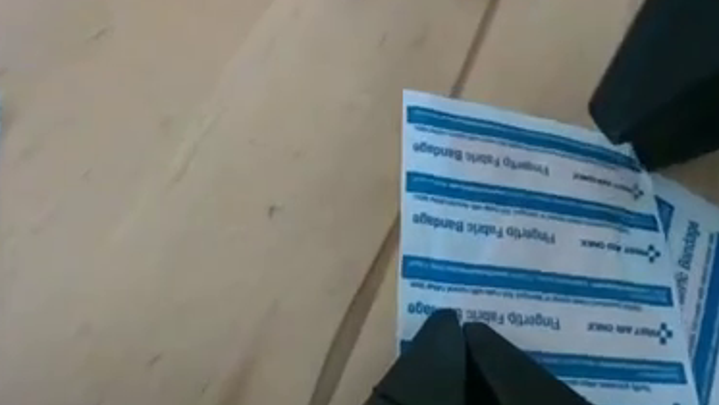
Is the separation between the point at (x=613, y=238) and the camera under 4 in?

no

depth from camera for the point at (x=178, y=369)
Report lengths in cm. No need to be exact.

It's about 10 cm away.

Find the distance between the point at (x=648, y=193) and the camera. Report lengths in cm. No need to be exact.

Approximately 14 cm.

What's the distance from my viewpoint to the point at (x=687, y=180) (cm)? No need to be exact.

Looks like 14 cm.

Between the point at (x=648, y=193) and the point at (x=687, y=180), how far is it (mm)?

13 mm or so.

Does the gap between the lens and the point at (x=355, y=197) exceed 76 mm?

yes

